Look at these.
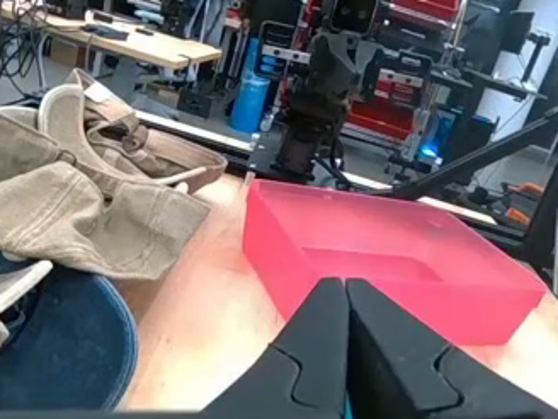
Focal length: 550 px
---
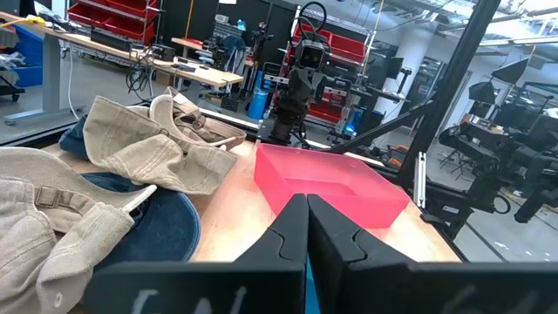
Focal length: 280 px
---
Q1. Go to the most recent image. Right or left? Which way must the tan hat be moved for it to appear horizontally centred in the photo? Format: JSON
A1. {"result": "right"}

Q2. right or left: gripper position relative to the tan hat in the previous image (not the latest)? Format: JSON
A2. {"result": "right"}

